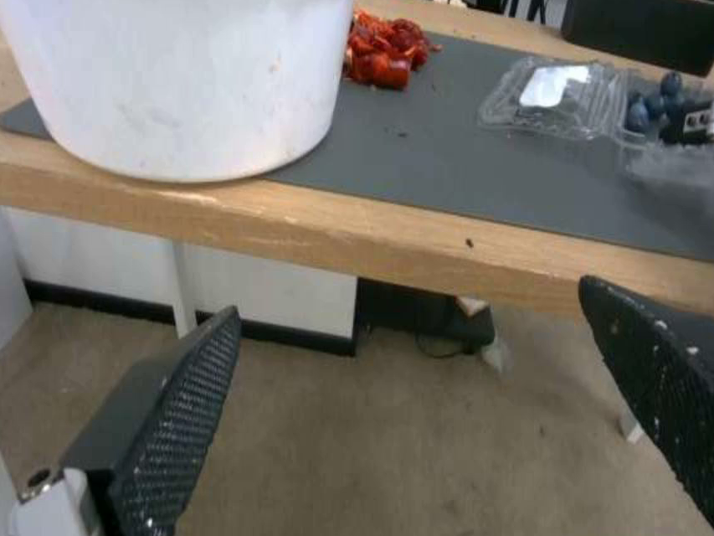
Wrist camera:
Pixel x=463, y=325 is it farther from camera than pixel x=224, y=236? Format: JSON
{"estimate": true}
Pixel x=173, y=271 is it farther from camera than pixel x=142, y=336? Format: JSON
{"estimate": false}
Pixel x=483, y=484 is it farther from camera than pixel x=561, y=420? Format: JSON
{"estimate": false}
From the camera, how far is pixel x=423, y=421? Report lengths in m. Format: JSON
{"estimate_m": 1.077}
